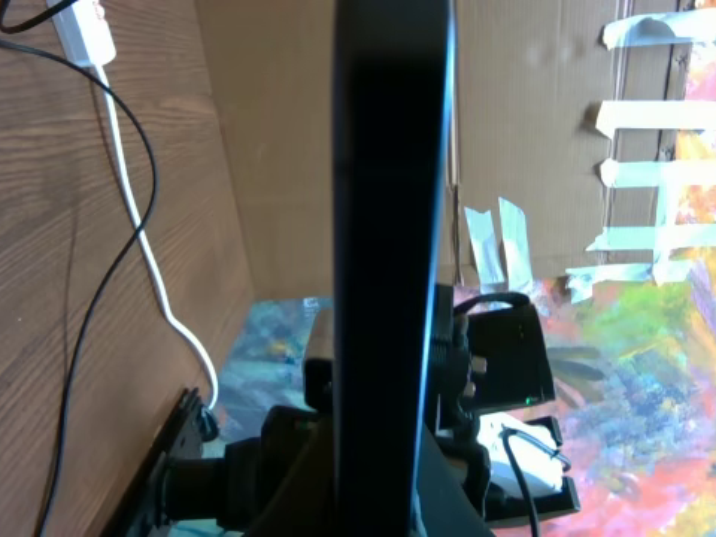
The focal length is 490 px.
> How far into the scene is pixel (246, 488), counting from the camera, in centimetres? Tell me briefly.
Seen from the camera, pixel (246, 488) lies at a depth of 47.5 centimetres.
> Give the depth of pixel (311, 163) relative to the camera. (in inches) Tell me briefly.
In this image, the depth of pixel (311, 163) is roughly 37.1 inches.
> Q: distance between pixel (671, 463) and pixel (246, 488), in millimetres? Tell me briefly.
The actual distance between pixel (671, 463) and pixel (246, 488) is close to 1223 millimetres.
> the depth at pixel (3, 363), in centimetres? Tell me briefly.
Looking through the camera, pixel (3, 363) is about 35.9 centimetres away.
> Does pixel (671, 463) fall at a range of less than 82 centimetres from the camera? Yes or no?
No
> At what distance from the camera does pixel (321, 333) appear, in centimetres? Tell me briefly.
The camera is separated from pixel (321, 333) by 18.8 centimetres.
